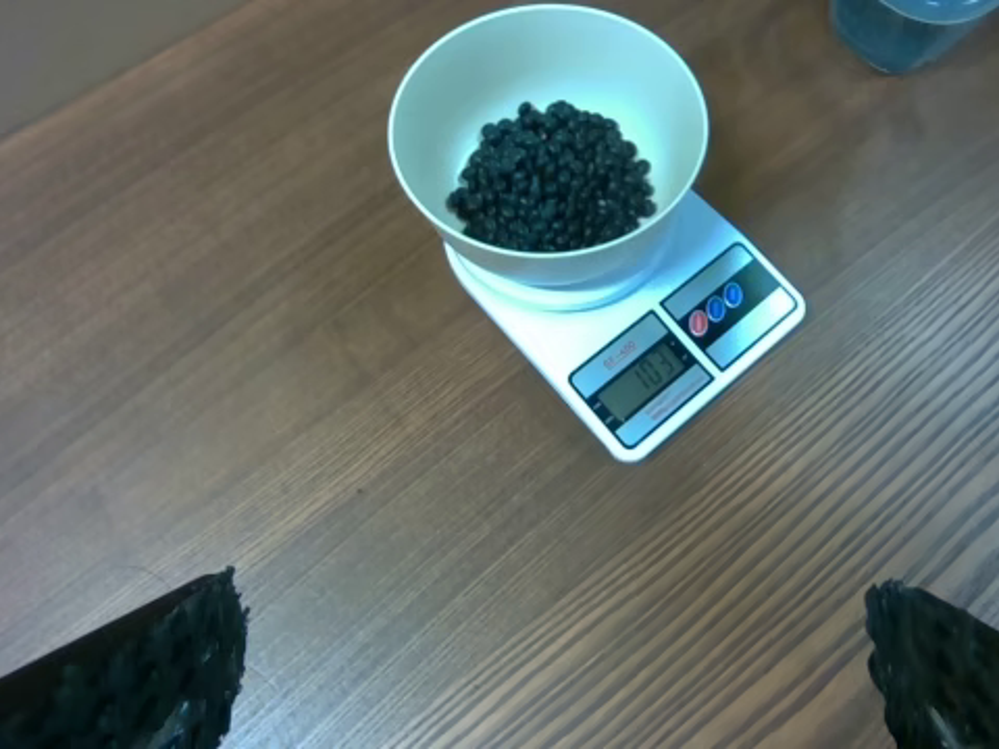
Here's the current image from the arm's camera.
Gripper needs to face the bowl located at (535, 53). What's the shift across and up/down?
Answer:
left by 0.022 m, up by 0.069 m
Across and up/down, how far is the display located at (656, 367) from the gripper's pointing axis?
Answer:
right by 0.048 m, down by 0.095 m
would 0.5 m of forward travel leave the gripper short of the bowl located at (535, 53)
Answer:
no
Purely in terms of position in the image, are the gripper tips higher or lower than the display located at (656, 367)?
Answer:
lower
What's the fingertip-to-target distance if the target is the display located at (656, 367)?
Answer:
0.302 m
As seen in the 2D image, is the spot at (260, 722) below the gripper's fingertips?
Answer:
yes
